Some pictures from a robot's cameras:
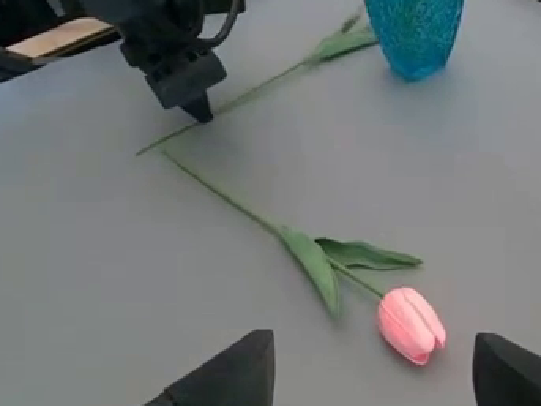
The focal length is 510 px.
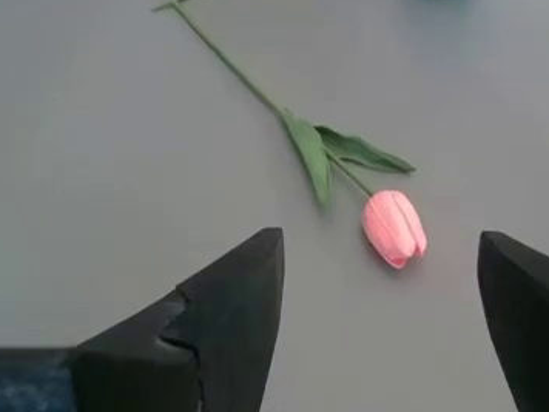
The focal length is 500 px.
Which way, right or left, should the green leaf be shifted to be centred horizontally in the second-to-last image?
left
